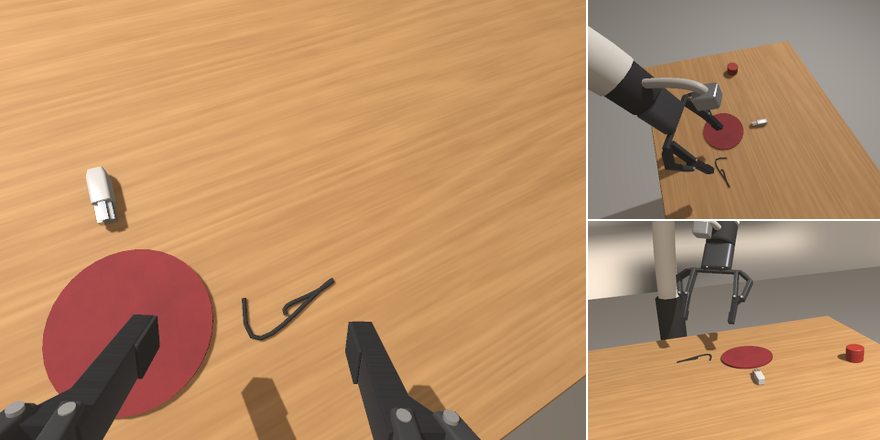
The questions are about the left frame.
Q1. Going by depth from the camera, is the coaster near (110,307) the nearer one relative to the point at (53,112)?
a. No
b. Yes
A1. b

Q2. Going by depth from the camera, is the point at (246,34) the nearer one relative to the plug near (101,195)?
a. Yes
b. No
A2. b

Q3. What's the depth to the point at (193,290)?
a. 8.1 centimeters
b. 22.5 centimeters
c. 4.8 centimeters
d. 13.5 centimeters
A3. b

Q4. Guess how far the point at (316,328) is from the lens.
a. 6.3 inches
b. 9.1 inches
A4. b

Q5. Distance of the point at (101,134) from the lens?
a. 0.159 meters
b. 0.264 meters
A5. b

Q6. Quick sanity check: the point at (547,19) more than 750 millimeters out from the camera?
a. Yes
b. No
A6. b

